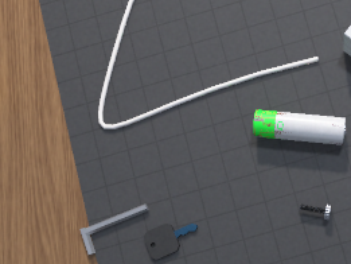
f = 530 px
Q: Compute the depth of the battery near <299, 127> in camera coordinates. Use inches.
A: 15.6 in.
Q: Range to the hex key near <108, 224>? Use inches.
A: 17.2 in.
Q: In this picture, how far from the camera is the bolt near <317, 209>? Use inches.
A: 15.2 in.
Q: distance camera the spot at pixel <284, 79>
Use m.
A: 0.430 m.
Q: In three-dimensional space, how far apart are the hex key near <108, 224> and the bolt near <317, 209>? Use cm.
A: 16.6 cm.
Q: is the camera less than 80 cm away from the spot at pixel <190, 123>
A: Yes.
